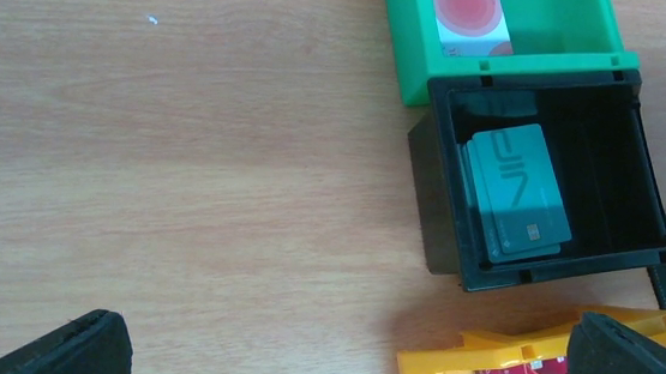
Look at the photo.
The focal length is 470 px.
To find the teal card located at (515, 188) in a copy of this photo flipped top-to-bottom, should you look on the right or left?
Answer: right
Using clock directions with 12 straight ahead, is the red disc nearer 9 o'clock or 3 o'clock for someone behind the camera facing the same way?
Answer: 3 o'clock
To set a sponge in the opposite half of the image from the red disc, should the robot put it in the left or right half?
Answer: left
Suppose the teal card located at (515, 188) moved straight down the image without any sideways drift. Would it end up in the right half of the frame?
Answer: yes
